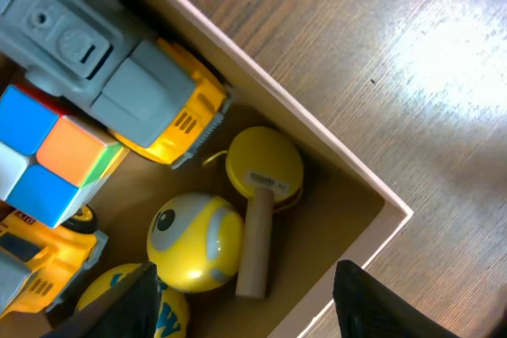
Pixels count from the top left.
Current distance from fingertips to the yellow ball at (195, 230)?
0.071 m
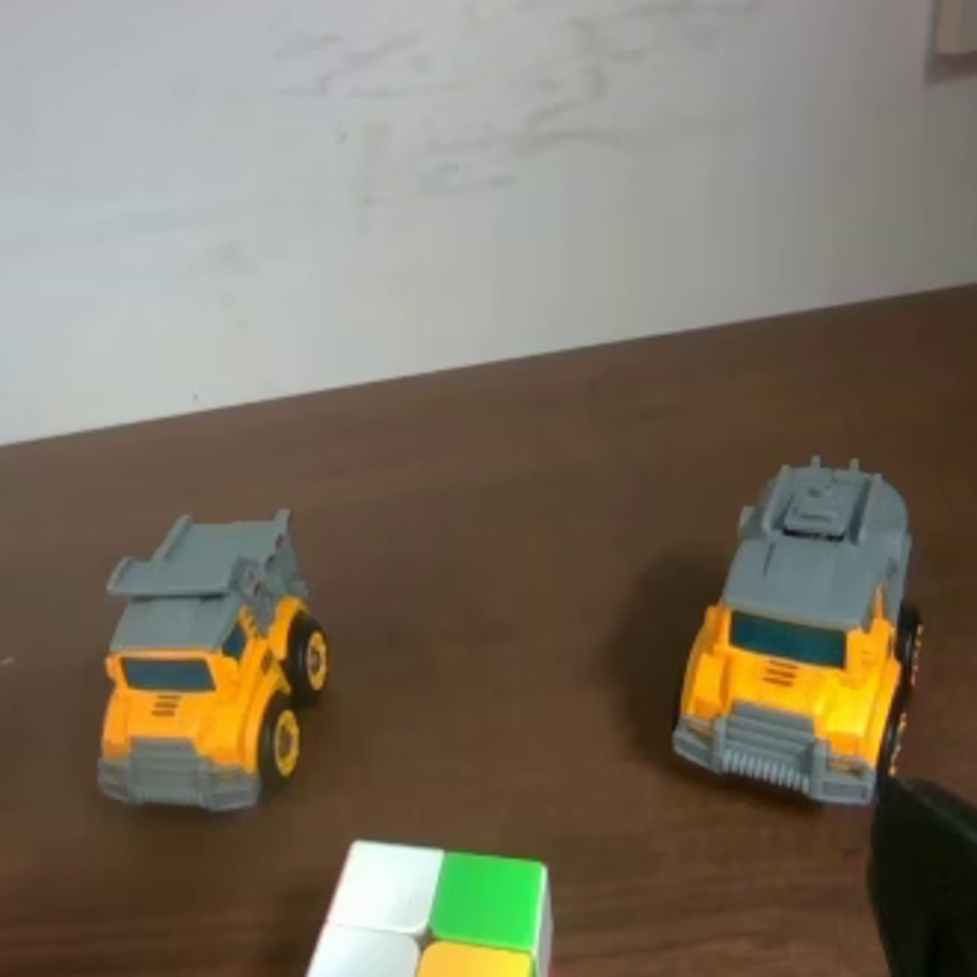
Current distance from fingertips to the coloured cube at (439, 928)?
0.144 m
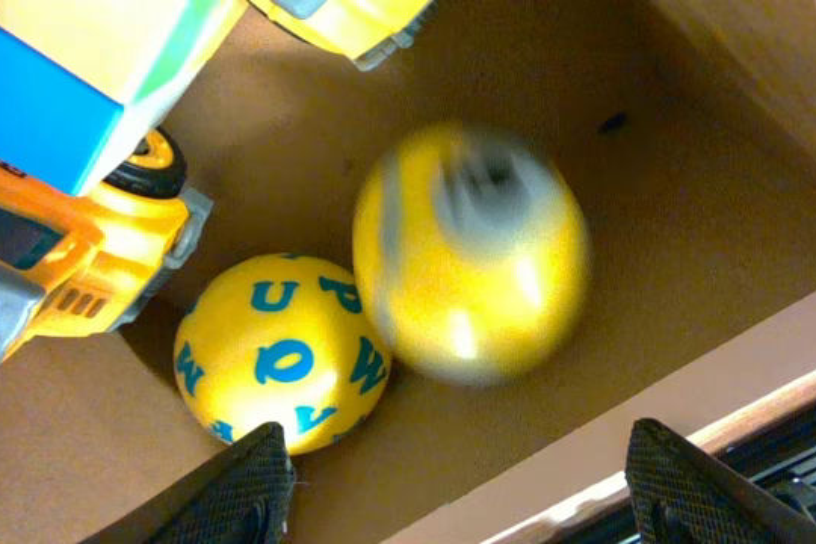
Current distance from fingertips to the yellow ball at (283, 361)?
0.065 m
